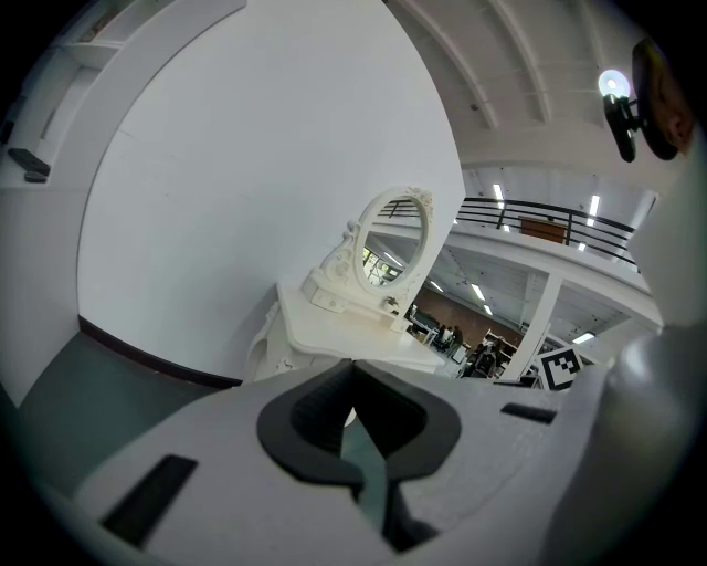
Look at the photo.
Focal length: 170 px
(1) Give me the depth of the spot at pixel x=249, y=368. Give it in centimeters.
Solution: 68.4 centimeters.
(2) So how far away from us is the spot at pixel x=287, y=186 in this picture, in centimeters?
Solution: 60.6 centimeters.
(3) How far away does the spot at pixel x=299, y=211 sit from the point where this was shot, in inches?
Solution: 26.2 inches.
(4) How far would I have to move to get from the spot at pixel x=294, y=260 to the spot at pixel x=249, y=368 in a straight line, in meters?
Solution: 0.583 meters.
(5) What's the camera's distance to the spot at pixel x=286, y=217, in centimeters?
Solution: 64.8 centimeters.
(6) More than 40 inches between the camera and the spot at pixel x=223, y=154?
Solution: No.
